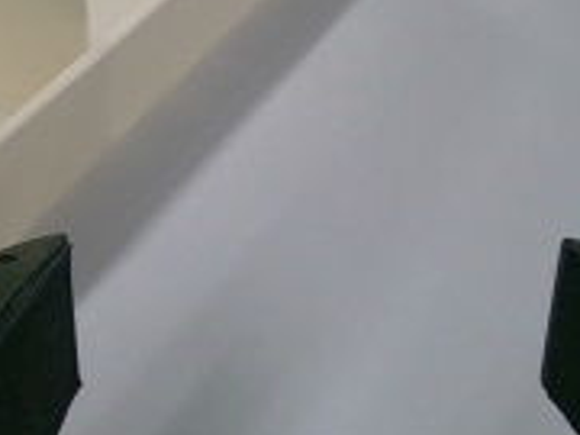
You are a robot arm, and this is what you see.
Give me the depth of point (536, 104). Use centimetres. approximately 24.1 cm
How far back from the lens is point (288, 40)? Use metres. approximately 0.232 m
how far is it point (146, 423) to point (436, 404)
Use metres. approximately 0.072 m
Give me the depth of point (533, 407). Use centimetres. approximately 18.1 cm
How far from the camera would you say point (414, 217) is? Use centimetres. approximately 20.5 cm
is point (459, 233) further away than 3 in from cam yes
